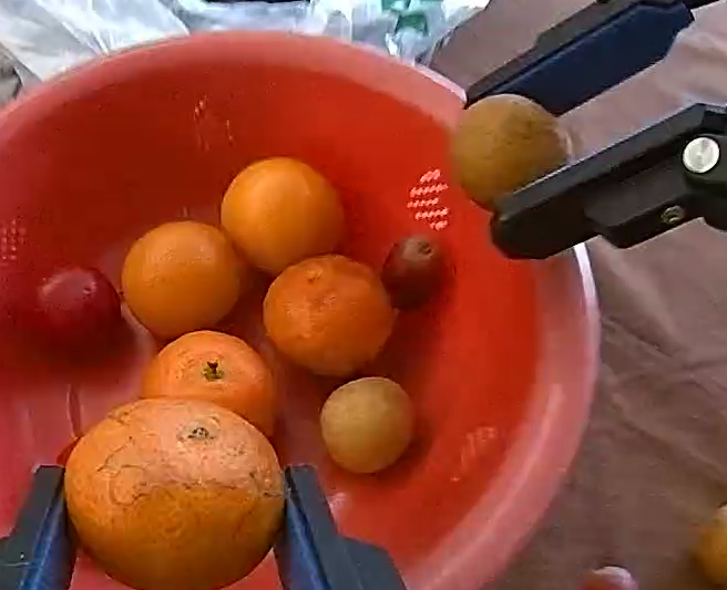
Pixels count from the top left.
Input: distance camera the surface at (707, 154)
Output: I'd say 4.4 inches.
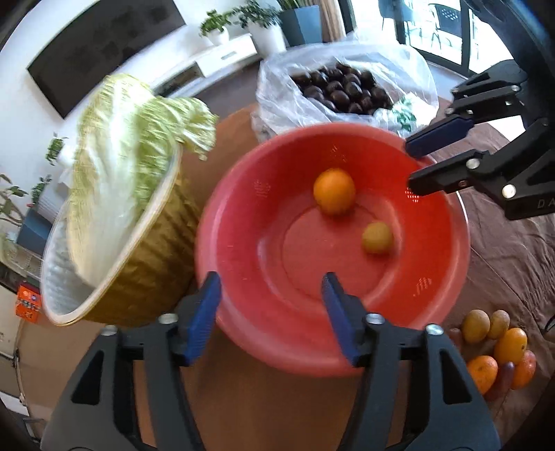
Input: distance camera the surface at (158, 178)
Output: I'd say 6.0 inches.
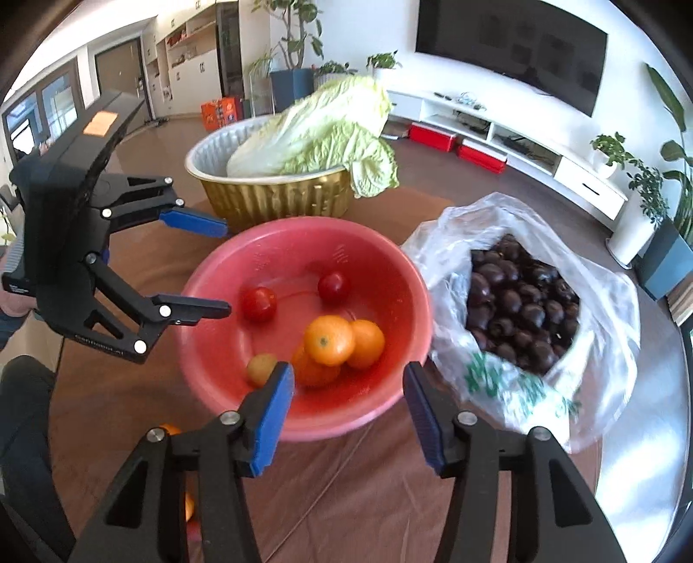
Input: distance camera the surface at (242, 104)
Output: I'd say 81.7 inches.
